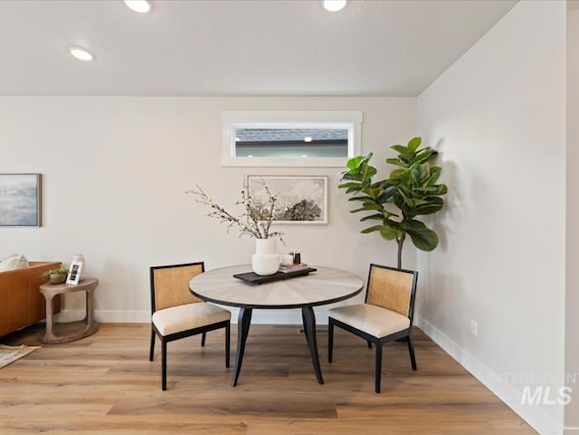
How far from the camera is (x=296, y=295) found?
1.79 m

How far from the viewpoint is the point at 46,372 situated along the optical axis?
7.01 feet

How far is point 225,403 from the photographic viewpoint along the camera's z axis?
5.94 feet

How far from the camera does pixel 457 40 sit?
2.11m

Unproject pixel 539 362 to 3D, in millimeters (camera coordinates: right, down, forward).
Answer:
(1458, 843, 1608)

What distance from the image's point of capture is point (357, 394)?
74.8 inches

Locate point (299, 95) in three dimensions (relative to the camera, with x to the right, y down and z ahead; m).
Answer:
(0.11, -1.37, 3.06)

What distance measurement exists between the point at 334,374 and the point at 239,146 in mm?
2528

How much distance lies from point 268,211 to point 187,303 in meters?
1.22

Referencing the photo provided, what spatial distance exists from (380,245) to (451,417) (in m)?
1.69

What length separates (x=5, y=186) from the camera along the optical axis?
304 centimetres

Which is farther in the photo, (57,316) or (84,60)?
(57,316)

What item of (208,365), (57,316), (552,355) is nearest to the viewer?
(552,355)

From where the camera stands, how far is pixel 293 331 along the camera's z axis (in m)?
2.91

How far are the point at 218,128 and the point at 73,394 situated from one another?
2.64 meters

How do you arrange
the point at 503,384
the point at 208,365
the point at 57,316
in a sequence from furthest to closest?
the point at 57,316 > the point at 208,365 > the point at 503,384

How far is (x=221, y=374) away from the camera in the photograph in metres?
2.14

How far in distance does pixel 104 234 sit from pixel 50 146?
1176 millimetres

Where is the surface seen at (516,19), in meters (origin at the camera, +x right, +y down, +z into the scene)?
(1.44, -1.26, 1.75)

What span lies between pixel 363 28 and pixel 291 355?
8.75 ft

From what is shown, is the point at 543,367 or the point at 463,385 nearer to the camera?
the point at 543,367

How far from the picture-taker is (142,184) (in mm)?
3099

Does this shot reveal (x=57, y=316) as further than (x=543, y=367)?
Yes
